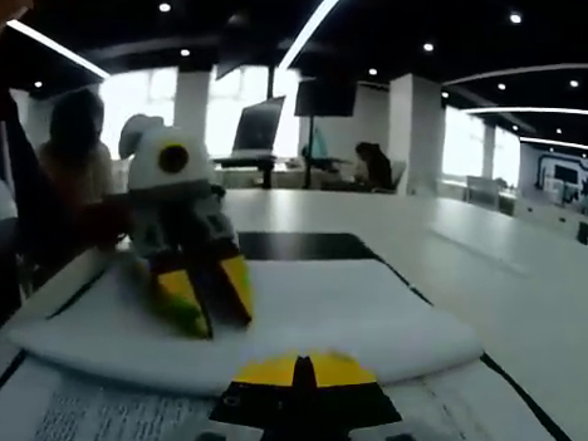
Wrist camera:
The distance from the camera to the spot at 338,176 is eight feet.
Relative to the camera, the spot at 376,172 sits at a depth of nine feet.
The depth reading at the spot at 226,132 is fourteen feet.
